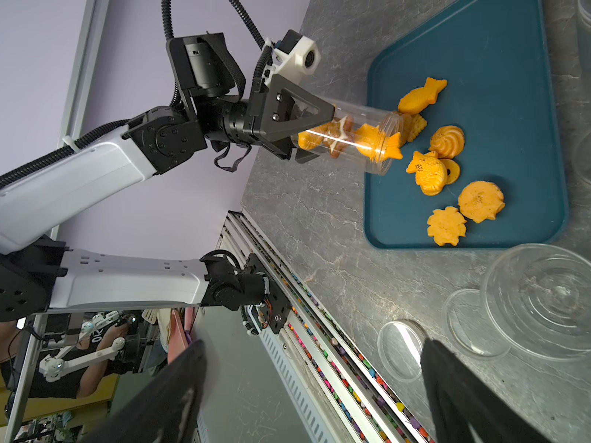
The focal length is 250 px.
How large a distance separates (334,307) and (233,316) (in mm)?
357

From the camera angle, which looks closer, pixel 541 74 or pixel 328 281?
pixel 541 74

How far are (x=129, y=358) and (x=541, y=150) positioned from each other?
157.9 cm

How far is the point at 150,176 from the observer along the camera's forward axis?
0.307m

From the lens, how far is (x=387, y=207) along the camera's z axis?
1.169 feet

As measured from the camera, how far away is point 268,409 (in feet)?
1.654

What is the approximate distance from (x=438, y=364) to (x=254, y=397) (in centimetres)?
57.5

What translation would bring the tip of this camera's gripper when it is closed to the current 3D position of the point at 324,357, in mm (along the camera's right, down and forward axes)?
(42, 163, 320)

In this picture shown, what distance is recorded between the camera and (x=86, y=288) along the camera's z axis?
339 mm

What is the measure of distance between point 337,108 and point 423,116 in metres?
0.157

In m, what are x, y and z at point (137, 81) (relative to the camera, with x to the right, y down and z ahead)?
(-0.337, -0.282, 0.554)

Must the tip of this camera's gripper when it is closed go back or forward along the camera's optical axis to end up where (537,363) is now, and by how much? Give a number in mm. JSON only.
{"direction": "forward", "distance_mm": 119}

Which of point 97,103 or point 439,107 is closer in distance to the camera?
point 439,107

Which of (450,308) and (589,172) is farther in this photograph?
(450,308)

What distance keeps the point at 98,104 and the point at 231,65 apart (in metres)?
0.428

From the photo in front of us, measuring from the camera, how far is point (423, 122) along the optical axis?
32.2 cm

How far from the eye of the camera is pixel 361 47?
45.4 centimetres

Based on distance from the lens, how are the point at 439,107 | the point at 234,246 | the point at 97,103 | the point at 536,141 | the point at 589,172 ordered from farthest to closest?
1. the point at 234,246
2. the point at 97,103
3. the point at 439,107
4. the point at 536,141
5. the point at 589,172

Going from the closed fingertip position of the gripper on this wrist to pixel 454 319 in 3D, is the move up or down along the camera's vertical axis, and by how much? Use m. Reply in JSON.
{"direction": "down", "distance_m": 0.055}

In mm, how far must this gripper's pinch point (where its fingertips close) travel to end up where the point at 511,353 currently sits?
255

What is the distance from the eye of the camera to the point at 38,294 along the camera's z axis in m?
0.304

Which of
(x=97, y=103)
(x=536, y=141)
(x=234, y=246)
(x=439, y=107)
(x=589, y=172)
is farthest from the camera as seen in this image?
(x=234, y=246)

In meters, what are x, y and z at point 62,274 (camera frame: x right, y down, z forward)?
(-0.276, 0.059, 0.320)

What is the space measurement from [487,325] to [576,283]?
0.083 m

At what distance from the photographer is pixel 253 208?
2.257 feet

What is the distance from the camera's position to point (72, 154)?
287 mm

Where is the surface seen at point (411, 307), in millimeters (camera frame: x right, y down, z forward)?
(150, 103, 311)
